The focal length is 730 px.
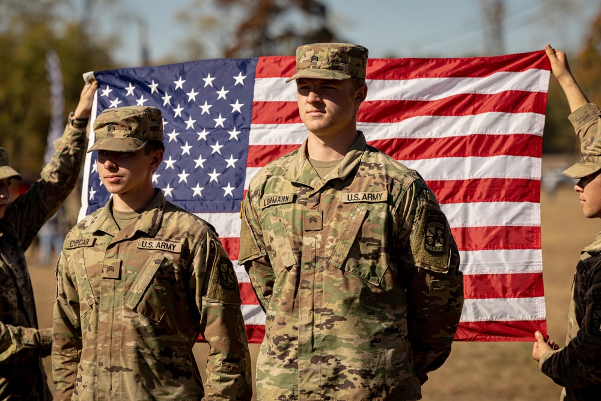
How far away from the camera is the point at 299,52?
11.9 ft

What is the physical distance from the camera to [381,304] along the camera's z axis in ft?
10.9

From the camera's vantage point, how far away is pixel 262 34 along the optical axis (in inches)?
1330

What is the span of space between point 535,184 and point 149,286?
2.94 m

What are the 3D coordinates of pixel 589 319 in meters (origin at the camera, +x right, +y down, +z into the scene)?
(1.36, 0.56, 3.42)

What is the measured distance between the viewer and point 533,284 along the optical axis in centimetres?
500

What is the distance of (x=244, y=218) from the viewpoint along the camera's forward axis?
3.73 meters

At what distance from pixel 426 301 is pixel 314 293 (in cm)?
54

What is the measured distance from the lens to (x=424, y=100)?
5352 mm

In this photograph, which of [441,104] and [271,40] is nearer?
[441,104]

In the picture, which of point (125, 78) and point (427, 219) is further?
point (125, 78)

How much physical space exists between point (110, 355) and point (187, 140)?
241 cm

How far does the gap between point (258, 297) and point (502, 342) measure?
6.53 meters

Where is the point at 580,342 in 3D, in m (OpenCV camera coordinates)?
(1.33, 0.68, 3.46)

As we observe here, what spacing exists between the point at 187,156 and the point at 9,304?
5.88 feet

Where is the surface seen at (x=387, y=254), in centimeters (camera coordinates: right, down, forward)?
(40, 25, 334)

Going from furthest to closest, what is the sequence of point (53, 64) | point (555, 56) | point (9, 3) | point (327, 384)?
point (9, 3)
point (53, 64)
point (555, 56)
point (327, 384)

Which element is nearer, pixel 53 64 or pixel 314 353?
pixel 314 353

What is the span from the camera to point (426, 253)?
3.32 metres

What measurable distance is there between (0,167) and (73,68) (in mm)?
25472

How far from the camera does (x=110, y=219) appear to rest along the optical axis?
12.0ft

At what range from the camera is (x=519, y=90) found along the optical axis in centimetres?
517

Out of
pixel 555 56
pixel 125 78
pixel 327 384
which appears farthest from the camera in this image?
pixel 125 78
